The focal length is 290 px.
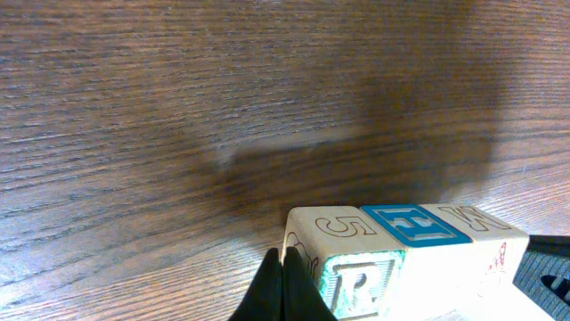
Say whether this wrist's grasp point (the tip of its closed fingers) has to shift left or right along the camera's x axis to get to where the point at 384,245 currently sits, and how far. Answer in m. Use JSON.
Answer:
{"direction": "right", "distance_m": 0.032}

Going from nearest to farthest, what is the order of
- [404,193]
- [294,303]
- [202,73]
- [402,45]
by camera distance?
[294,303], [202,73], [402,45], [404,193]

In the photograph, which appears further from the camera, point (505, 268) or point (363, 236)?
point (505, 268)

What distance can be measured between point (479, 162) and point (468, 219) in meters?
0.045

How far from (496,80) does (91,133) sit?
0.164m

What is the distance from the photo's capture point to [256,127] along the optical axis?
0.309 ft

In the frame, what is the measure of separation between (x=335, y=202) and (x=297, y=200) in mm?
18

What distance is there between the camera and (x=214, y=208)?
0.318ft

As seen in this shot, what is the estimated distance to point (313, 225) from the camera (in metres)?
0.097

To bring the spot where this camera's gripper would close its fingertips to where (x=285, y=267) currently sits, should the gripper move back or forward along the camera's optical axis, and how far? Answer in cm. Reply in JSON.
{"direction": "back", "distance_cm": 1.8}

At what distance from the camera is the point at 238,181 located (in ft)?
0.320

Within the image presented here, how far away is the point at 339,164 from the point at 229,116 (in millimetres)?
47

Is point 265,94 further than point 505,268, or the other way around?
point 505,268

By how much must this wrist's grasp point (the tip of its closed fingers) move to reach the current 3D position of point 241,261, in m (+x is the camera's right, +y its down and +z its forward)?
(-0.015, 0.004, 0.013)

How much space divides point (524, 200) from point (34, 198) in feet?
0.789

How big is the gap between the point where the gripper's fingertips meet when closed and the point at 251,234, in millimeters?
17

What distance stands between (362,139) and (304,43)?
0.044 meters

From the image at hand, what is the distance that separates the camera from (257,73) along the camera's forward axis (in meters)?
0.089

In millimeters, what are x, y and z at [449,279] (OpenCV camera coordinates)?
(59, 42, 103)

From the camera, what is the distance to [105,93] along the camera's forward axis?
0.245 ft

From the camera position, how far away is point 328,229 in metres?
0.095

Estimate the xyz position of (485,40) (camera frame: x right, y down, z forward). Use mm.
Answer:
(86, -52, 123)

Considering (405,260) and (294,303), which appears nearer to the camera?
(294,303)

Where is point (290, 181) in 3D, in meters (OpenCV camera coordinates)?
(0.002, 0.007, 0.106)

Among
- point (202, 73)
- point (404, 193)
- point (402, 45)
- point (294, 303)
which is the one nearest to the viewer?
point (294, 303)

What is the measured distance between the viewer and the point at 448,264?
0.100 metres

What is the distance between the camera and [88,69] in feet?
0.235
